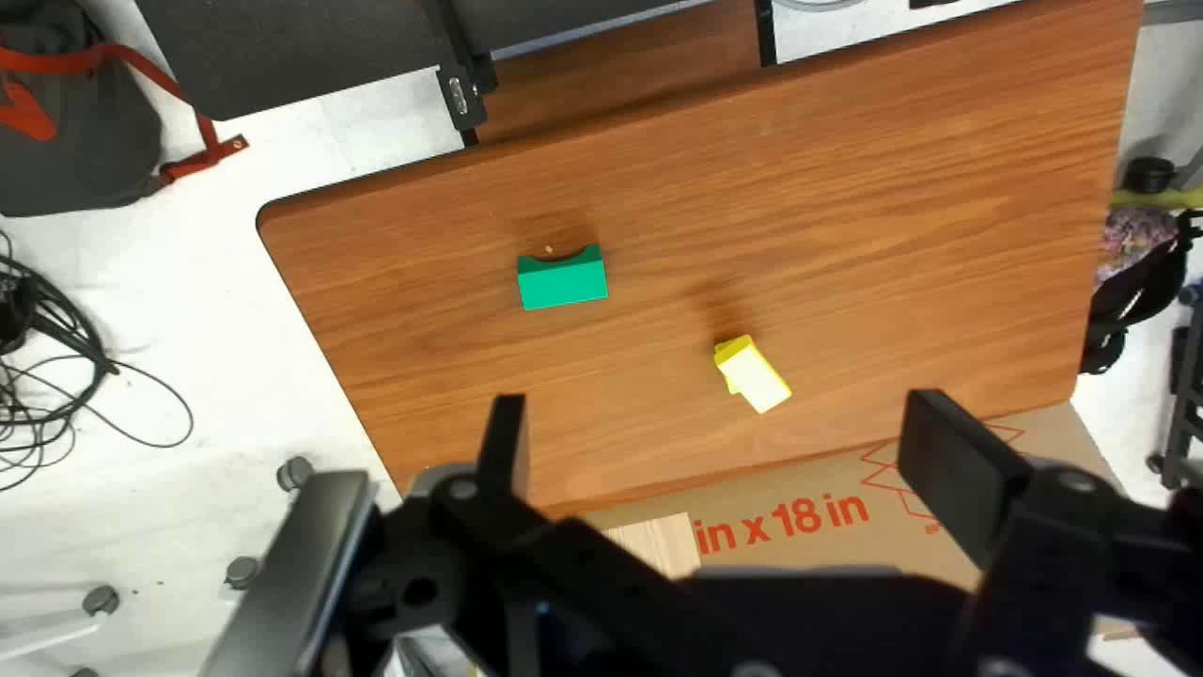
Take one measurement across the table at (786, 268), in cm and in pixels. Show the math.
True size ≈ 59.4 cm
Edge pixels: (343, 386), (1109, 183)
Apparent size = sqrt((1109 - 343)^2 + (386 - 183)^2) = 792 px
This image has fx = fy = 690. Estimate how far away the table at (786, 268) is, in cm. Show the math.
Depth = focal length * true size / apparent size = 690 * 59.4 / 792 = 51.8 cm
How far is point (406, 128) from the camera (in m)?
1.204
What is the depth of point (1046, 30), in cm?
43.8
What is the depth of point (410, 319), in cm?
52.0
